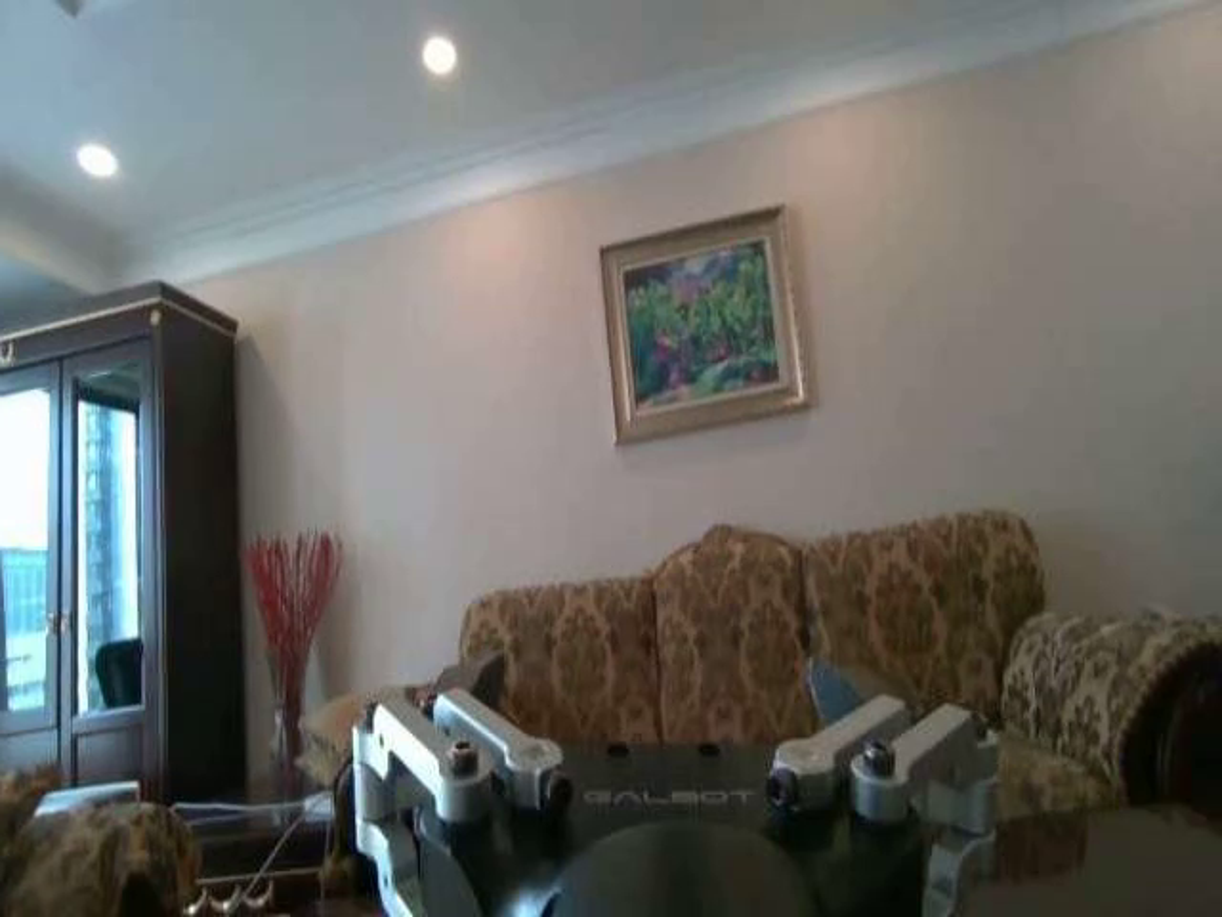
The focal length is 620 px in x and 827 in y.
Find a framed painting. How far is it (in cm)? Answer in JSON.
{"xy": [701, 310], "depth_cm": 260.7}
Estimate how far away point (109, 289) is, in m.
3.088
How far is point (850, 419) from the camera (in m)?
2.470
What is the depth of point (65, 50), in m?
2.177
